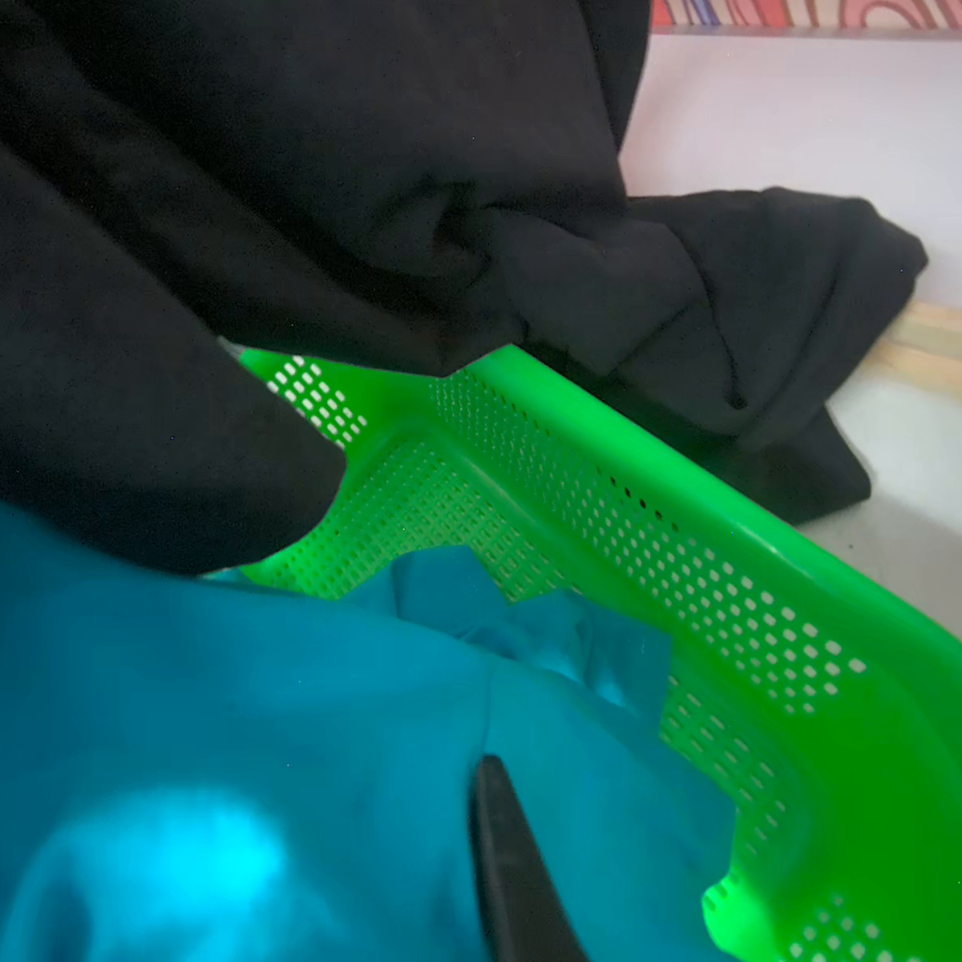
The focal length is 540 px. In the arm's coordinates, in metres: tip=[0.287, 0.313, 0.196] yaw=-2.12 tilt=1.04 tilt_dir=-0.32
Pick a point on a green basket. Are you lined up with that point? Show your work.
Green basket: at (914, 826)
Where the gripper would land if lowered straight down: (597, 807)
Error right in the image ≈ 0.106 m
Error up in the image ≈ -0.006 m
Image right, in the arm's axes = (cos(yaw), sin(yaw)) = (cos(-2.12), sin(-2.12)) = (-0.522, -0.853)
Image up, in the arm's axes = (-sin(yaw), cos(yaw)) = (0.853, -0.522)
Move = error right · image right + error up · image up = 0.106 · (-0.522, -0.853) + (-0.006) · (0.853, -0.522) = (-0.060, -0.087) m
New position = tip + move = (0.287, 0.313) + (-0.060, -0.087) = (0.227, 0.226) m
Length of the move = √((-0.060)² + (-0.087)²) = 0.106 m
Lined up (within 0.02 m)? 0.106 ≥ 0.02, so no
